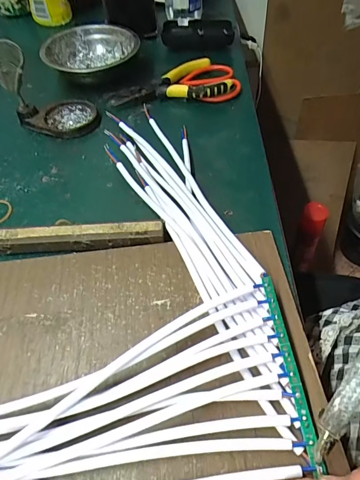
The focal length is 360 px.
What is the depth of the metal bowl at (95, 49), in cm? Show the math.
Opposite edges: (40, 49), (139, 49)
Real size parallel to the image plane ≈ 13.7 cm
Apparent size = 139 - 40 = 99 px
Depth = focal length · real size / apparent size = 360 · 13.7 / 99 = 49.8 cm
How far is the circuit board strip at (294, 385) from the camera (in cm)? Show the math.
Opposite edges: (263, 273), (319, 472)
Real size parallel to the image plane ≈ 13.7 cm
Apparent size = √((319 - 263)² + (472 - 273)²) = 207 px
Depth = focal length · real size / apparent size = 360 · 13.7 / 207 = 23.8 cm
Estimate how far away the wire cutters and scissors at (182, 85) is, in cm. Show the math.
Opposite edges: (108, 96), (241, 91)
Real size parallel to the image plane ≈ 17.6 cm
Apparent size = √((241 - 108)² + (96 - 91)²) = 133 px
Depth = focal length · real size / apparent size = 360 · 17.6 / 133 = 47.6 cm
